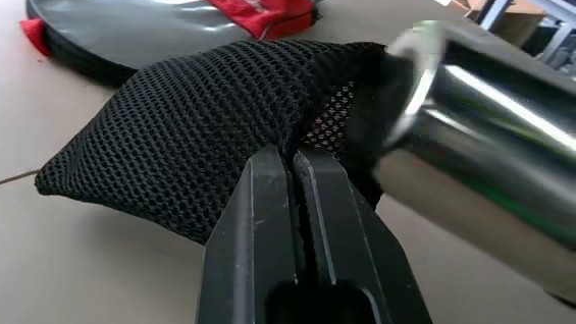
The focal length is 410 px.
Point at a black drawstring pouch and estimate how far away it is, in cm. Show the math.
Pixel: (199, 129)
Opposite edges: (99, 203), (350, 43)
Size in the image = √((350 - 99)² + (203 - 43)²) = 298 px
Actual size ≈ 10.2 cm
Depth = focal length × actual size / size in the image = 410 × 10.2 / 298 = 14.0 cm
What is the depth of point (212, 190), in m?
0.12
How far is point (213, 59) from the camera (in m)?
0.14
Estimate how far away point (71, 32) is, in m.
0.28
